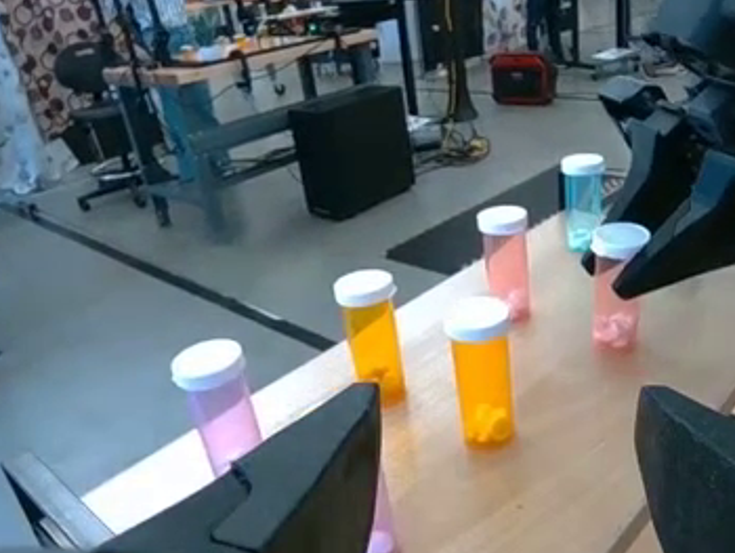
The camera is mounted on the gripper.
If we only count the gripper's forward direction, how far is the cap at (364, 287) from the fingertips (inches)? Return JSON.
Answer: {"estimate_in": 7.4}
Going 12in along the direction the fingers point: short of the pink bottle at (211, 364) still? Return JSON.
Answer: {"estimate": false}
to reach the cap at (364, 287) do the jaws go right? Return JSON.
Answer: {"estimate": false}
